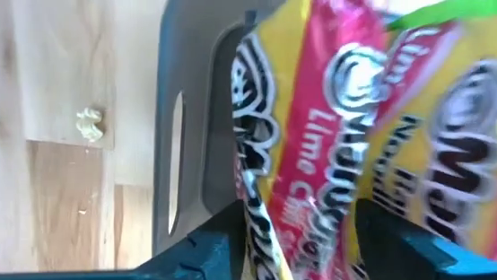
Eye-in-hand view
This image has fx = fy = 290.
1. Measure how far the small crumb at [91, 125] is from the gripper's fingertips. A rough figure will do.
About 125mm straight-line.
